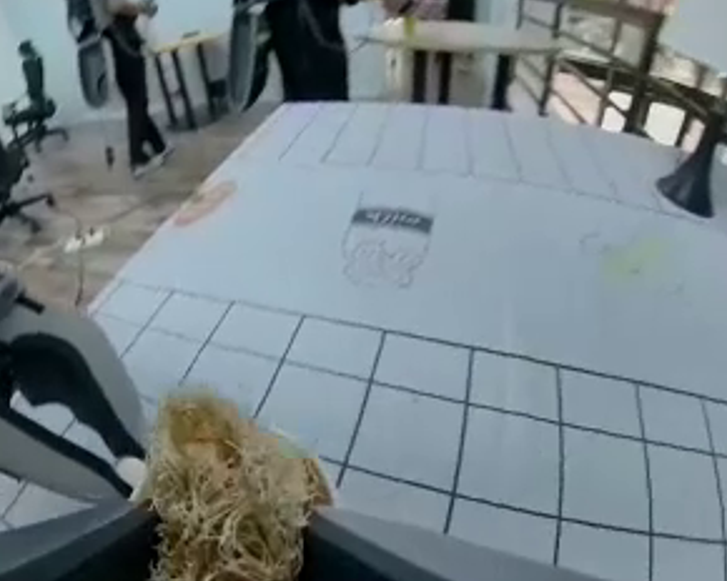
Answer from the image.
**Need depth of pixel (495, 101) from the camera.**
1934 mm.

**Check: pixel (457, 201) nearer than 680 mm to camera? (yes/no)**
Yes.

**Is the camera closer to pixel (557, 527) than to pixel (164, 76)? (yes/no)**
Yes.

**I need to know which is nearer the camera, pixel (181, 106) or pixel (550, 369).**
Pixel (550, 369).

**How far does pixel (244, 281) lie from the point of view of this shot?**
365 mm.

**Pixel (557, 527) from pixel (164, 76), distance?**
4163 mm.

